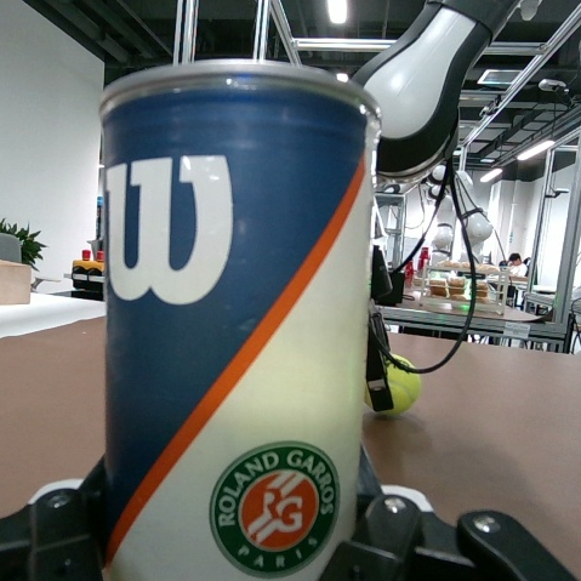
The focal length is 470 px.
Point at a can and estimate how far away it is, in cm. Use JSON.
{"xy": [239, 192], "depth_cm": 9.0}
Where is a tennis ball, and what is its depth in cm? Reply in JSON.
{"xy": [404, 383], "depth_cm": 50.1}
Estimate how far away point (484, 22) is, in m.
0.340
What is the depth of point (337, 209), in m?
0.099
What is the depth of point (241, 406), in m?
0.095
